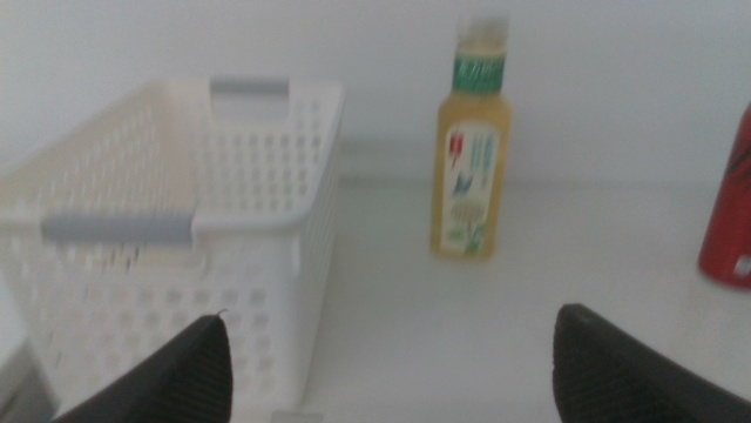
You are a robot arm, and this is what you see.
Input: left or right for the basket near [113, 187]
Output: Going by the photo, left.
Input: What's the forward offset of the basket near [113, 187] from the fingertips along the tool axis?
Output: Approximately 28.7 cm.
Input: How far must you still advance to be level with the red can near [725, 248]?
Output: About 29.0 cm, forward only.
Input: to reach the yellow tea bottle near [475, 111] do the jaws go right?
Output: Yes.
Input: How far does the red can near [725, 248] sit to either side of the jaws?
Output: About 28.2 cm to the right, I think.
